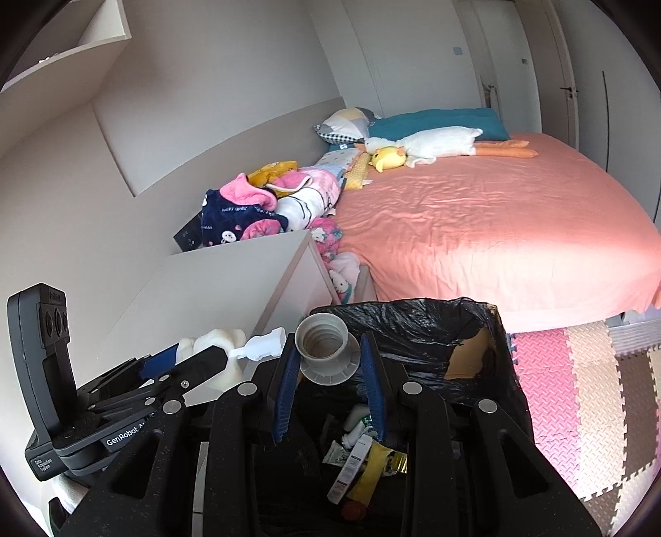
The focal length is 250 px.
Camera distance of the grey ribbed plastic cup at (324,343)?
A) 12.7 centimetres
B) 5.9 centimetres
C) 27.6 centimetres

A

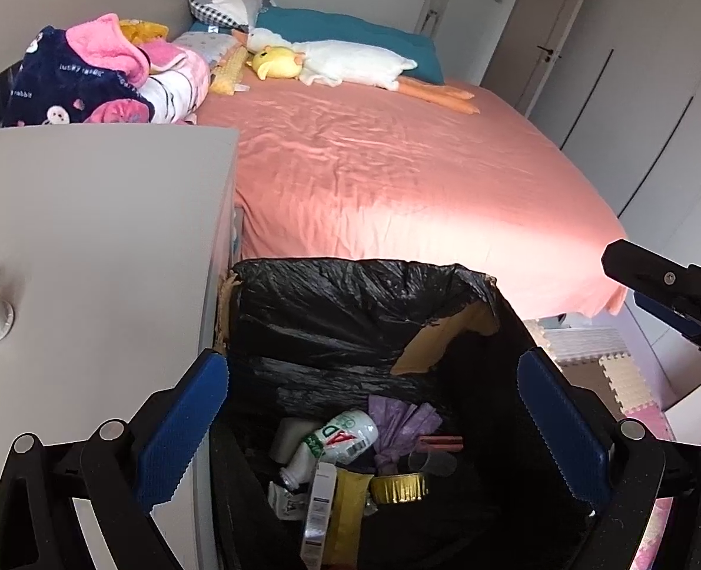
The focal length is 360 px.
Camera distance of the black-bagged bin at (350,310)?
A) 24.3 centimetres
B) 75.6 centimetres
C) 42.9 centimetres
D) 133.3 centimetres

C

